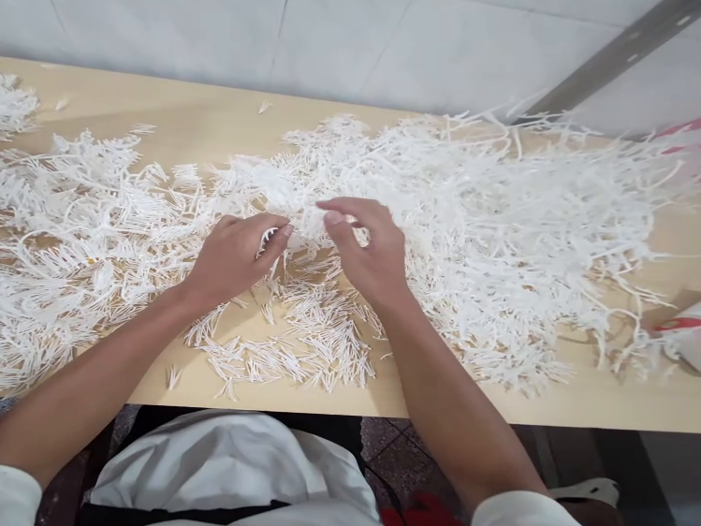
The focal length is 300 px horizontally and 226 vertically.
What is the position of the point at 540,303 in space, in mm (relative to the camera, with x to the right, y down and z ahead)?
(222, 72, 466)

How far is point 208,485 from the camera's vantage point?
252mm

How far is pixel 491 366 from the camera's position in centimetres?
40.1

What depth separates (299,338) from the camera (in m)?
0.319

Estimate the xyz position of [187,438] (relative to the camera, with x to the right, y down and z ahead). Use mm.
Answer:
(-188, 285, 294)

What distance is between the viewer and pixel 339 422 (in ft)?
1.452

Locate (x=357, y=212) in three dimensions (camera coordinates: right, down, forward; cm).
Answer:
(0.4, -6.1, 30.0)

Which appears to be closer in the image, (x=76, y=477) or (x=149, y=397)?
(x=149, y=397)

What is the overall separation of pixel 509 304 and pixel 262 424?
37.2 cm

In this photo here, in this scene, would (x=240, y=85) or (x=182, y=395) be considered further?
(x=240, y=85)

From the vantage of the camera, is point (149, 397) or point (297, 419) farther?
point (297, 419)

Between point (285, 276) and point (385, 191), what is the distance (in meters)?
0.212

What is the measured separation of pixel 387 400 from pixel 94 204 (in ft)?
1.369

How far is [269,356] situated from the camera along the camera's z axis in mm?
294

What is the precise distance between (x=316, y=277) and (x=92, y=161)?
1.014 feet

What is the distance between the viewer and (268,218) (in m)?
0.260

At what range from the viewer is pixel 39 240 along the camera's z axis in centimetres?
24.9

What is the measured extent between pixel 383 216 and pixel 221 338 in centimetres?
22.8

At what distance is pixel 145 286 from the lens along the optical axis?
268 millimetres

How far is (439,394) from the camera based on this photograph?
296 millimetres

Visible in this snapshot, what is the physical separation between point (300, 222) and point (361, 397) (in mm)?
266
